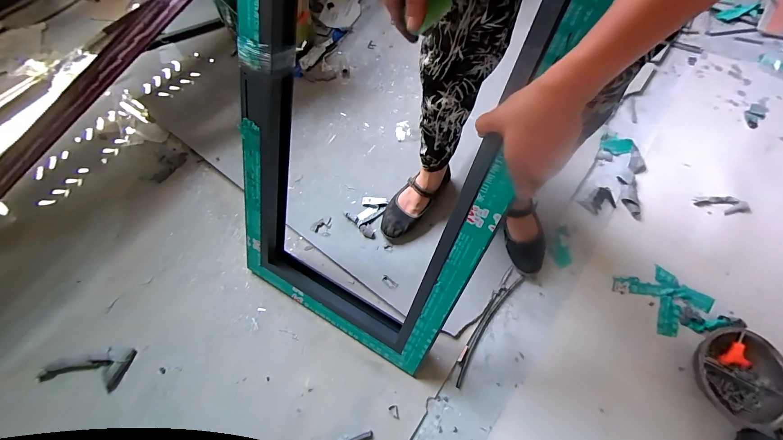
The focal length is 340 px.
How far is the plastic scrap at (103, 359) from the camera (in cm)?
76.3
